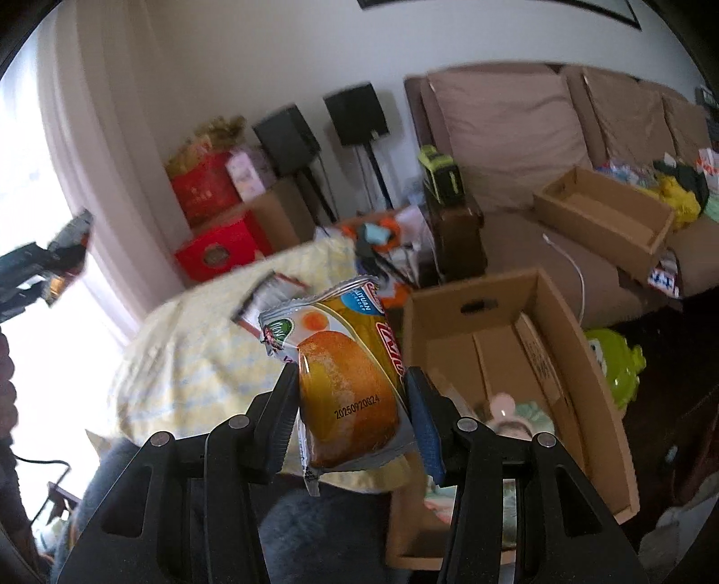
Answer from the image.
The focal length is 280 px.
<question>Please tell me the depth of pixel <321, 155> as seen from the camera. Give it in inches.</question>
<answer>Depth: 42.7 inches.</answer>
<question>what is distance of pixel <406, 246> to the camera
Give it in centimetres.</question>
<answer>It's roughly 76.2 centimetres from the lens.</answer>
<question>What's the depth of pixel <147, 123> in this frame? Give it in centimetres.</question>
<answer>65.3 centimetres.</answer>
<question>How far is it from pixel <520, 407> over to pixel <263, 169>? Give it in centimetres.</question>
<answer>~99.5 centimetres</answer>
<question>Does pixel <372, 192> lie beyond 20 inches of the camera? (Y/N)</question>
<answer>Y</answer>
